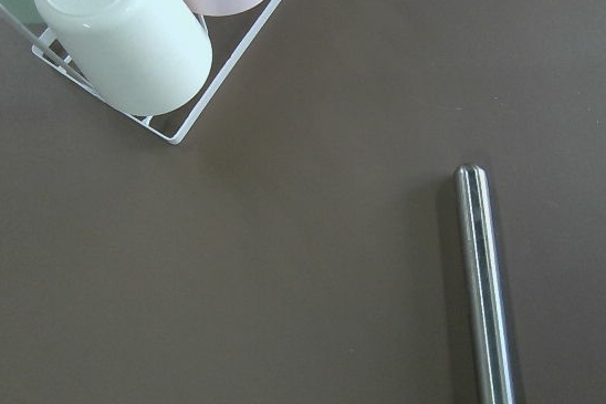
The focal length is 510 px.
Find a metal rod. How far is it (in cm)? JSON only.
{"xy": [497, 396], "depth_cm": 34.7}
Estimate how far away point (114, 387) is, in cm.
35.3
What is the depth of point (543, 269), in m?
0.383
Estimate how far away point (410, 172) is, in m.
0.393
